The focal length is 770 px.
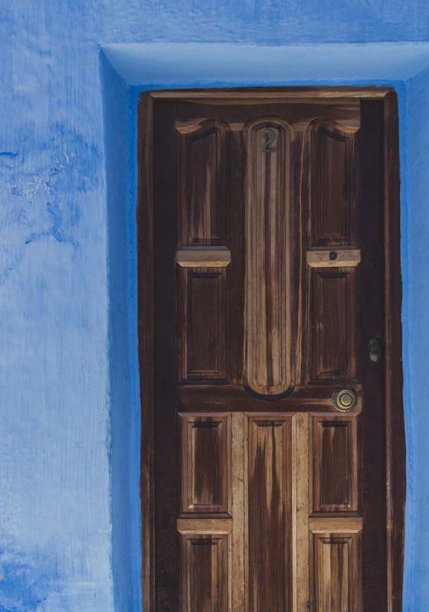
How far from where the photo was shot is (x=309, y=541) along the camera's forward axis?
278 cm

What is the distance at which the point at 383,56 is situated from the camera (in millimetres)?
2458

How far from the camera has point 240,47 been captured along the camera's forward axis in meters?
2.40

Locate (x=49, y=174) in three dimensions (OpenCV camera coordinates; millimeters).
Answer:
(-520, -416, 2456)

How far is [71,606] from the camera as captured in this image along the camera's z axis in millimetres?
2506

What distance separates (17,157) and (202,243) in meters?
0.69

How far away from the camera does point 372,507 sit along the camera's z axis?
9.04ft

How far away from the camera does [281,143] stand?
2725mm

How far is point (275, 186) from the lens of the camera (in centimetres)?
273

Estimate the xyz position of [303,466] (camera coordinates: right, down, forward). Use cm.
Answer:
(32, 57, 276)

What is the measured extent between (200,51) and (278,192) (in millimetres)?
570

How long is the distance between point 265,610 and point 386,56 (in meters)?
1.98

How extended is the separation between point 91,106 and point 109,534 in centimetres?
136

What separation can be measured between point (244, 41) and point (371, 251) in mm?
858

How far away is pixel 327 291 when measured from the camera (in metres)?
2.75

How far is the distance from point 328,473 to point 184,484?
1.71ft

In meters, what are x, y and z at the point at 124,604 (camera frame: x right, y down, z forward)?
(-0.30, 1.00, 2.63)

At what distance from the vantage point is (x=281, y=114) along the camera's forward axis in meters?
2.72
